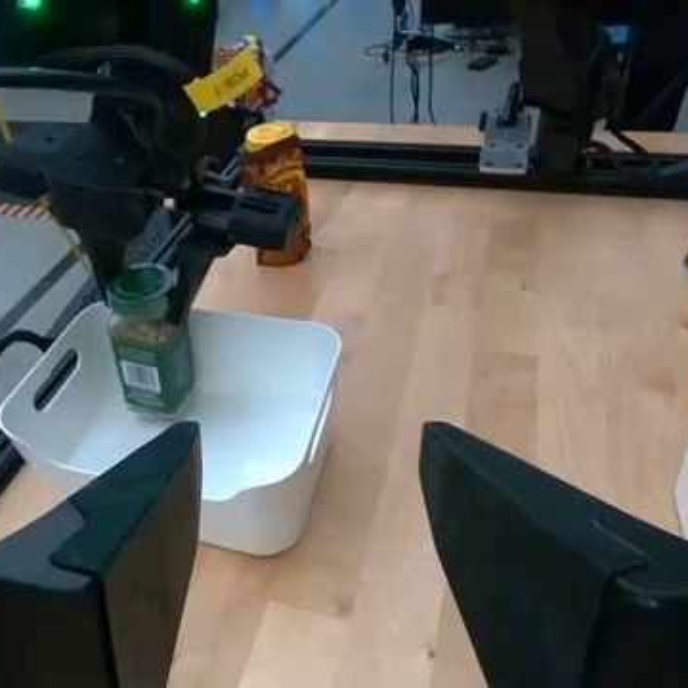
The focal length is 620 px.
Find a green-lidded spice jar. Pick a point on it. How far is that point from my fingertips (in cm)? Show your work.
Where the fingertips would meet: pixel (312, 458), depth ≈ 11.0 cm
Green-lidded spice jar: pixel (151, 358), depth ≈ 42.3 cm
Ahead = object depth - fingertip depth = 42.3 - 11.0 = 31.3 cm
Right of the fingertips ≈ -8.1 cm
Down from the fingertips ≈ -1.4 cm
Straight-line distance = √(ahead² + right² + down²) = √(31.3² + (-8.1)² + (-1.4)²) = 32.4 cm
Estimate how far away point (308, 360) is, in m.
0.437
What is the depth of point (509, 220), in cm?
64.2
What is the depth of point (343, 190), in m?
0.736
